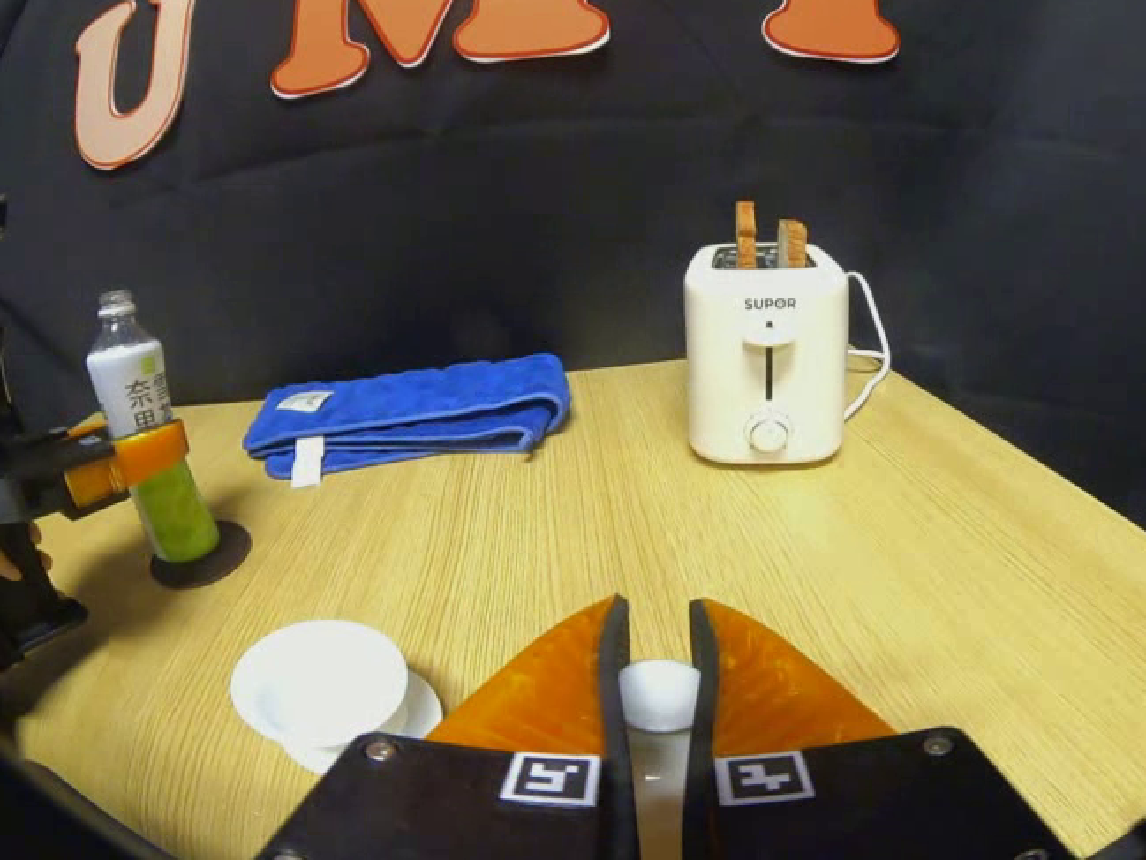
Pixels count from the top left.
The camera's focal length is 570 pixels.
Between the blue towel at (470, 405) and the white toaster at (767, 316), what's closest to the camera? Should be the white toaster.
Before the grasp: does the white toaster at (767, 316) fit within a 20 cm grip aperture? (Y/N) Y
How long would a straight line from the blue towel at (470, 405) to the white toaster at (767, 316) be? Around 31.1 cm.
